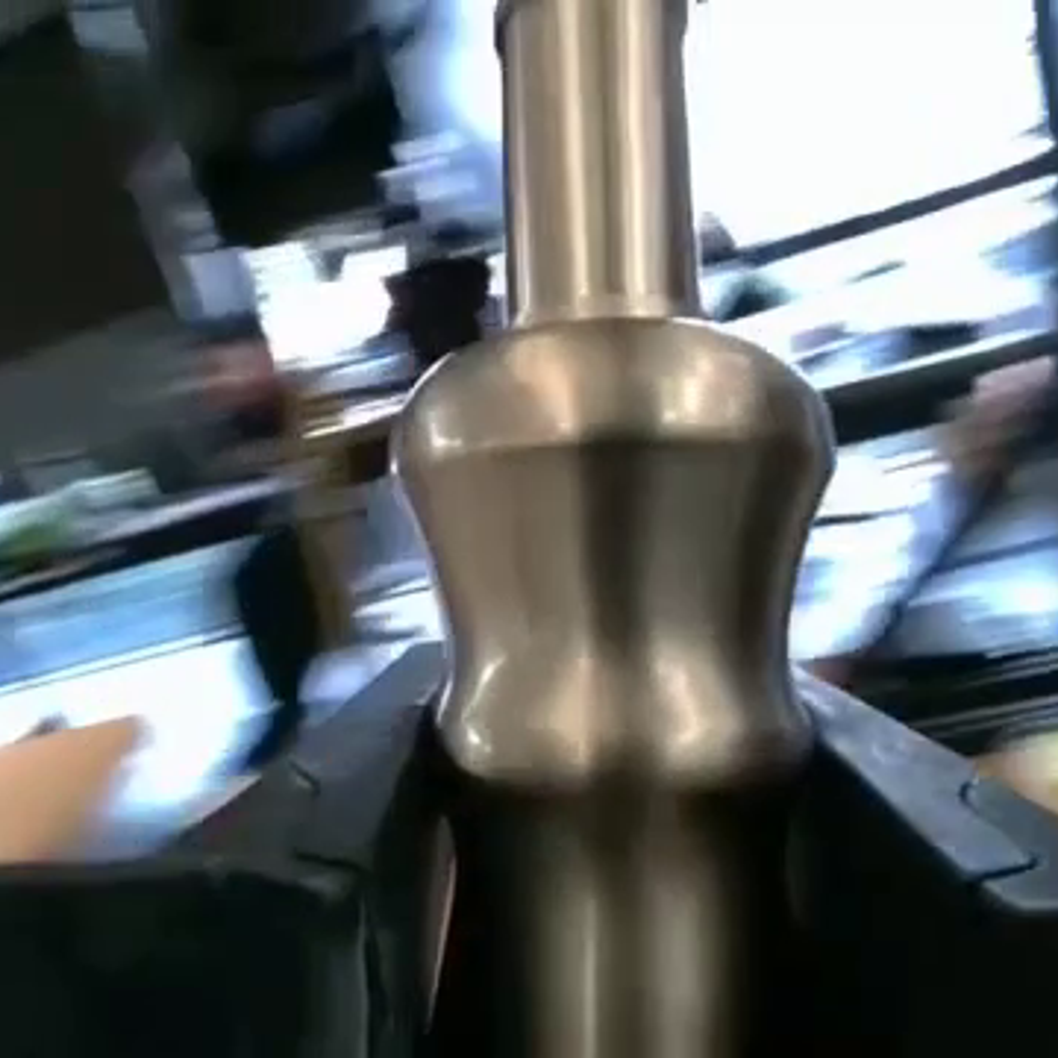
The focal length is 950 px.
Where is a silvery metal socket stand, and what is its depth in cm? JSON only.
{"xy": [612, 442], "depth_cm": 7.2}
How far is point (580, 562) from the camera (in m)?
0.075
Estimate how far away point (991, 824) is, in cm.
6.8
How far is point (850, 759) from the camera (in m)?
0.081
